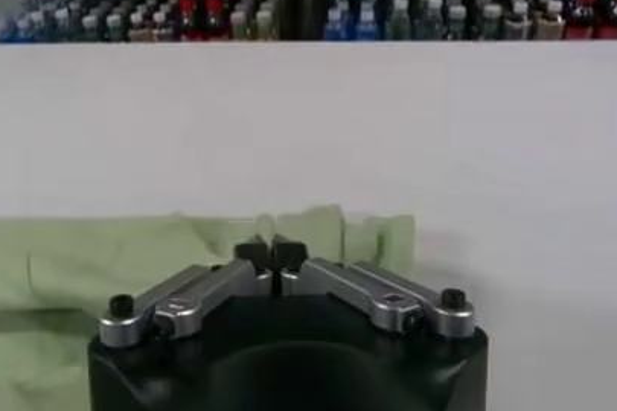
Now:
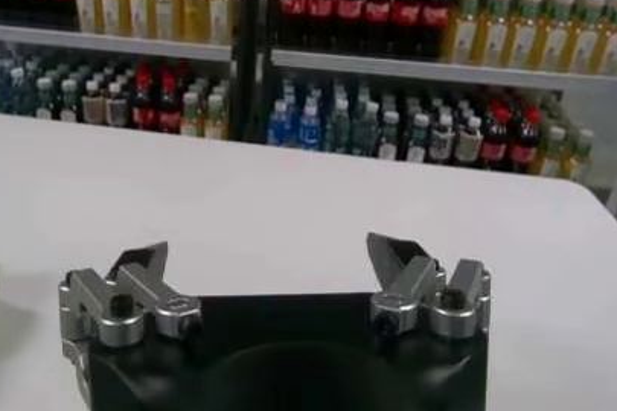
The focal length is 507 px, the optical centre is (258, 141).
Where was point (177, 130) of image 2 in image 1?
hidden
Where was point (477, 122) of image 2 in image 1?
[557, 6]
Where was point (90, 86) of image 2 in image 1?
[135, 18]
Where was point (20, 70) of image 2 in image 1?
[64, 11]
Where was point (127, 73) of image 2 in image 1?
[170, 1]
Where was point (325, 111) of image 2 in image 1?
[382, 17]
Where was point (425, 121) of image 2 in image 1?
[497, 11]
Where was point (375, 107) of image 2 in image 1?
[438, 3]
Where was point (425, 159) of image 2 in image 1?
hidden
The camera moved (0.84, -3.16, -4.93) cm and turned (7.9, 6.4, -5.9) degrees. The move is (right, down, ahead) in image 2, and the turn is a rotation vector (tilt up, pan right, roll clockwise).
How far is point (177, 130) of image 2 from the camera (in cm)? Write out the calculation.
Same point in image 1: hidden, so can't triangulate
Estimated depth: about 145.1 cm
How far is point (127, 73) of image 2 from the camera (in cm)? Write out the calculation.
Same point in image 1: (170, 1)
Lens distortion: small
Without the rotation = (170, 1) rotated by (-7.9, -6.4, 5.9) degrees = (125, 60)
Parallax in y = 60 - 73 = -13 px
Pixels from centre = 60 - 141 = -81 px
Depth = (focal length * move down - pixels from centre * move ahead) / parallax = (507 * (-3.16) - (-81) * (-4.93)) / (-13) = (-1602.12 - 399.33) / (-13) = -2001.45 / (-13) = 154.0 cm
